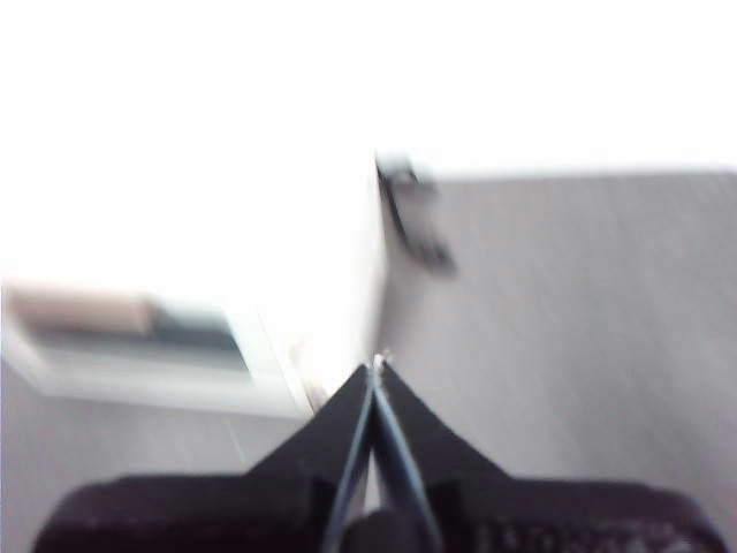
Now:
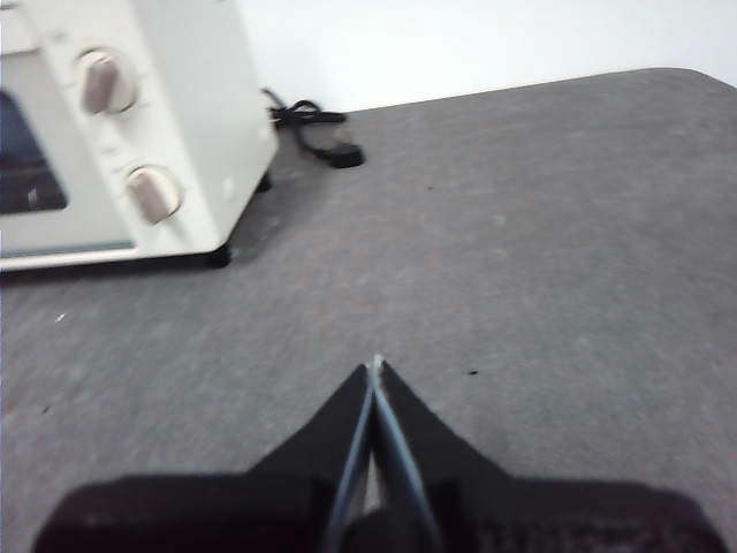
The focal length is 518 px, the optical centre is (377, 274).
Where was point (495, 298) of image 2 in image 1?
hidden
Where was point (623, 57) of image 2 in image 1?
[713, 157]
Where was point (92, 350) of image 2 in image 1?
hidden
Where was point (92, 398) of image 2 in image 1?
hidden
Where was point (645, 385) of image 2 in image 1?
out of view
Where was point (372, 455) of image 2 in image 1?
on the gripper
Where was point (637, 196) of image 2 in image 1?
[685, 381]
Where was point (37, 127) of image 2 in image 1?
[241, 334]
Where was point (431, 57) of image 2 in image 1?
[529, 136]
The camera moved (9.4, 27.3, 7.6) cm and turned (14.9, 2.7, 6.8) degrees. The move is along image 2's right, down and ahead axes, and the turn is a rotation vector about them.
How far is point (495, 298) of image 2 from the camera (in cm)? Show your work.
Match in image 1: hidden, so can't triangulate
Depth: about 34.1 cm
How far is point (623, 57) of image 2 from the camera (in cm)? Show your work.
Match in image 1: (713, 157)
Lens distortion: small
Corrected for the turn = (713, 157) rotated by (-14.9, -2.7, -6.8) degrees = (662, 260)
Parallax in y = 260 - 57 = 203 px
Pixels from centre = 260 - 274 = -14 px
Depth = (focal length * move down - pixels from centre * move ahead) / parallax = (518 * 27.3 - (-14) * 7.6) / 203 = (14141.4 - (-106.4)) / 203 = 14247.8 / 203 = 70.2 cm
